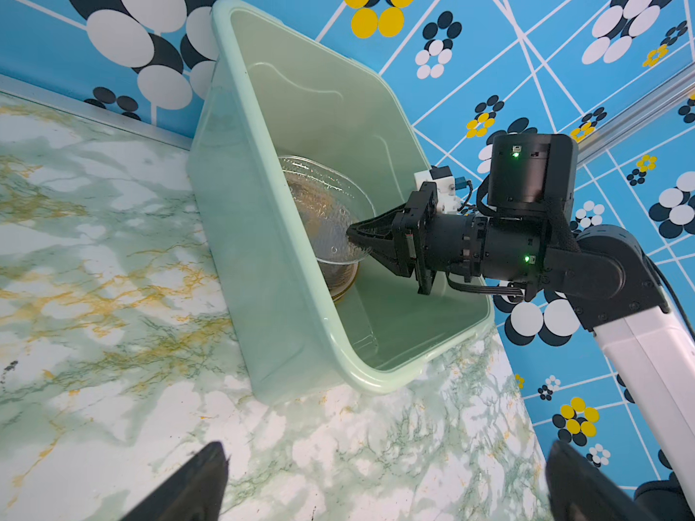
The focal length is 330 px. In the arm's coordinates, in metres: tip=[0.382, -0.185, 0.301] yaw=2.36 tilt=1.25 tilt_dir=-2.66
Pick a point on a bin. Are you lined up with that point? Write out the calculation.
Bin: at (291, 101)
Spot straight below the gripper: (146, 518)
Error right in the image ≈ -0.020 m, ignoring height (the point only appears right of the landing spot because of the viewpoint)
Error up in the image ≈ 0.403 m
Image right, in the arm's axes = (cos(yaw), sin(yaw)) = (cos(2.36), sin(2.36)) = (-0.710, 0.704)
Image up, in the arm's axes = (-sin(yaw), cos(yaw)) = (-0.704, -0.710)
Move = error right · image right + error up · image up = -0.020 · (-0.710, 0.704) + 0.403 · (-0.704, -0.710) = (-0.270, -0.300) m
Target = tip + move = (0.382, -0.185) + (-0.270, -0.300) = (0.112, -0.485) m
Length of the move = √((-0.270)² + (-0.300)²) = 0.404 m
Lined up (within 0.02 m)? 0.404 ≥ 0.02, so no
